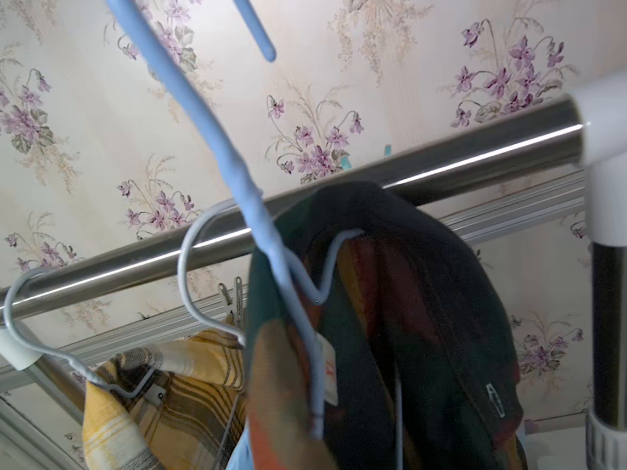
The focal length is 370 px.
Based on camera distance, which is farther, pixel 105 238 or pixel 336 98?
pixel 105 238

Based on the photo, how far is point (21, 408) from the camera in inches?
27.87

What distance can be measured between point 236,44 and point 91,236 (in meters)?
0.34

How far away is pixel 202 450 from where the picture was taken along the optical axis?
0.908 ft

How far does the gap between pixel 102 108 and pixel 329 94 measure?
28.6 centimetres

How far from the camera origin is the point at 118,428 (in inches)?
9.03

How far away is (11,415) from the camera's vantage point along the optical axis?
706 mm

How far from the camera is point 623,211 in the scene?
15.0cm

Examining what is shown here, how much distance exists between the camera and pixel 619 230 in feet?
0.51

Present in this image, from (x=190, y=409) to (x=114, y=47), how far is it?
391mm

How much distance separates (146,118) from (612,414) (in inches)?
20.43

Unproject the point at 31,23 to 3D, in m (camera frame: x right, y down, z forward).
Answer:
(-0.323, -0.223, 0.429)

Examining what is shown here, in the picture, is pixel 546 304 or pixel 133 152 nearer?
pixel 133 152

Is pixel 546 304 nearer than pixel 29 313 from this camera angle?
No

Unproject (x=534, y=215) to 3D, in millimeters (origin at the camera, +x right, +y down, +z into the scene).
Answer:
(274, -20, 474)

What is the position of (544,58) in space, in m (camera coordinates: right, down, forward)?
(0.242, -0.170, 0.415)

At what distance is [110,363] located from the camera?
0.25 metres

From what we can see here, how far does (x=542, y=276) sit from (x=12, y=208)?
0.76 metres

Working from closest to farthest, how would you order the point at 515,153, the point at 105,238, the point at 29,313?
the point at 515,153 → the point at 29,313 → the point at 105,238

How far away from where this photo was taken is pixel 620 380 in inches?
7.61

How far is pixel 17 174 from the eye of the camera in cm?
50.0

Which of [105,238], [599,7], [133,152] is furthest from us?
[105,238]

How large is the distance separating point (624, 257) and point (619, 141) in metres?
0.05
